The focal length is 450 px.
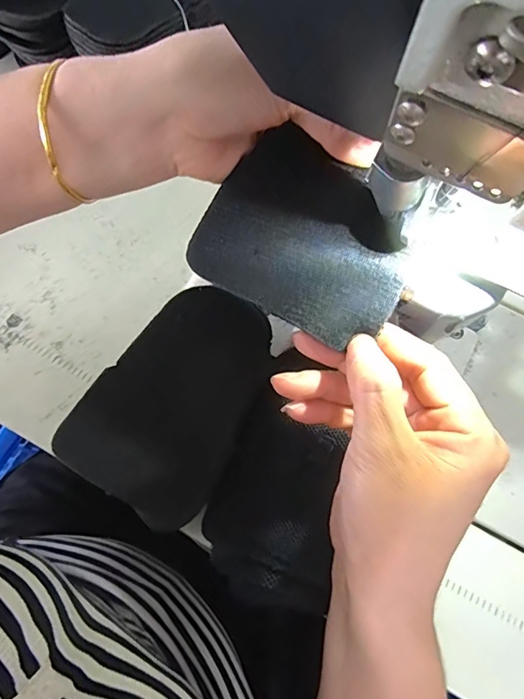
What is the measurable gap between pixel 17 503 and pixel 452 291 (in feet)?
1.51

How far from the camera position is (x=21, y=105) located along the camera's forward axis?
19.4cm

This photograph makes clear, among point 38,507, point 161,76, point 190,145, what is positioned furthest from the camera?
point 38,507

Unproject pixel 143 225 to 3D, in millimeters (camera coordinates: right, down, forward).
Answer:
(-110, -115, 422)

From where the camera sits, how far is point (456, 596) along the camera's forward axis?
1.140 feet

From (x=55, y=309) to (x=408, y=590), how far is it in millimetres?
344

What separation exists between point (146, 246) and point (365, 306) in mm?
270

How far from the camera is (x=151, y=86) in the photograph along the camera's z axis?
18.1 cm

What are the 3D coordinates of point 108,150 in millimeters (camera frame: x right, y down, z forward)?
(-67, -87, 200)

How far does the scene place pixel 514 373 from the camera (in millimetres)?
382

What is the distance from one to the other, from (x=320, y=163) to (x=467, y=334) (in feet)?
0.76

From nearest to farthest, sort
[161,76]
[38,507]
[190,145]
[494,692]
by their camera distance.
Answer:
1. [161,76]
2. [190,145]
3. [494,692]
4. [38,507]

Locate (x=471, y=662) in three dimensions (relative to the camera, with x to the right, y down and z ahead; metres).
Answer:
(0.153, 0.229, 0.333)

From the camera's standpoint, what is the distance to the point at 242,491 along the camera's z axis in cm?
29.7

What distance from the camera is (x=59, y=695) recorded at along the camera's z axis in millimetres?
192

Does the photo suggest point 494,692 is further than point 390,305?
Yes

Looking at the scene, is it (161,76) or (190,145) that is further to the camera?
(190,145)

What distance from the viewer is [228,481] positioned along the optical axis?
30.0 cm

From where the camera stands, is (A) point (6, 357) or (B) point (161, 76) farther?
(A) point (6, 357)

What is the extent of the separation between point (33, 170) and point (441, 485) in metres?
0.22

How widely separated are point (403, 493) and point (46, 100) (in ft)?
0.71

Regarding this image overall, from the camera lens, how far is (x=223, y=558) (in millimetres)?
287

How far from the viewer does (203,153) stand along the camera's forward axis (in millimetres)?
207
